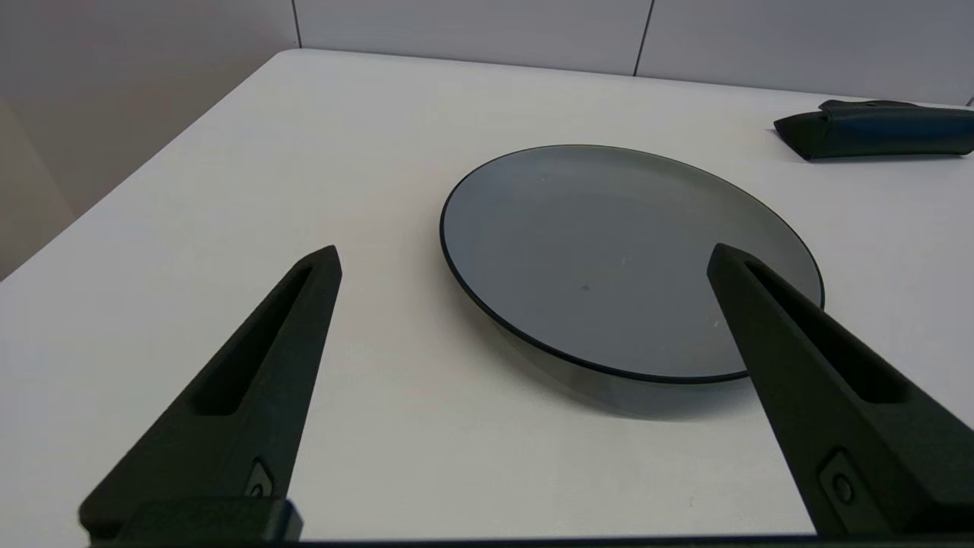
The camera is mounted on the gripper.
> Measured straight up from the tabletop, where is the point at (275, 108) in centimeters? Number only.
0.0
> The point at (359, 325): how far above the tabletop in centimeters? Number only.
0.0
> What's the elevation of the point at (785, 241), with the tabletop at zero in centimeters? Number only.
2.2
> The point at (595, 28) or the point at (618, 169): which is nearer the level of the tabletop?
point at (618, 169)
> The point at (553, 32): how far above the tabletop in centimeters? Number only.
4.1
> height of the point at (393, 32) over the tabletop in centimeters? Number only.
2.7
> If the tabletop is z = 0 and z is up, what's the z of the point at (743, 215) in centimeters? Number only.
1.9
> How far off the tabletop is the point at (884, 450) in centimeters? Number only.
13.5
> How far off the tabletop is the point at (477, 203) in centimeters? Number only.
1.6
